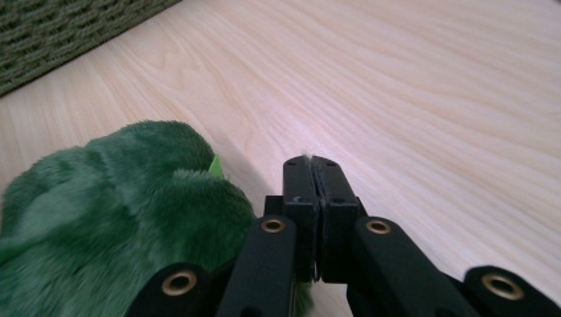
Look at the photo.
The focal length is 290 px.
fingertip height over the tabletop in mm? approx. 55 mm
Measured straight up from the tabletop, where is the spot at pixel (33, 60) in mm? approx. 18 mm
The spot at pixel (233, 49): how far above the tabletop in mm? approx. 0 mm
